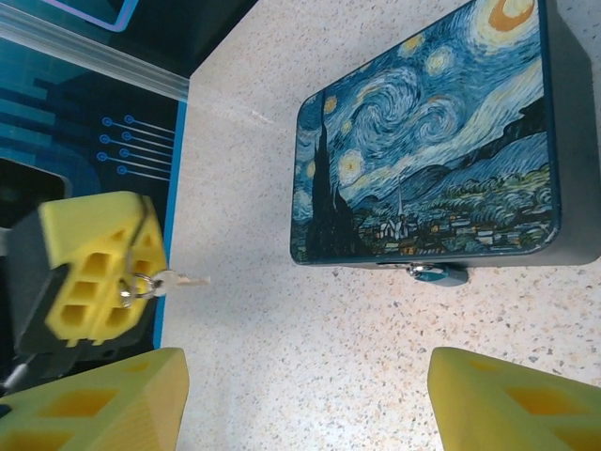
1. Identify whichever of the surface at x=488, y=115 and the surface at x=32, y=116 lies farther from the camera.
surface at x=32, y=116
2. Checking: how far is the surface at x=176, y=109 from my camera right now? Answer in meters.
0.821
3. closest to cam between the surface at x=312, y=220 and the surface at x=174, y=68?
surface at x=312, y=220
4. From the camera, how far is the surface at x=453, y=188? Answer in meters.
0.176
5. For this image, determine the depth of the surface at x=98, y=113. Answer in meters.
0.721
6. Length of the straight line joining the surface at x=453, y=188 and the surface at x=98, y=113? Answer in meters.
0.753
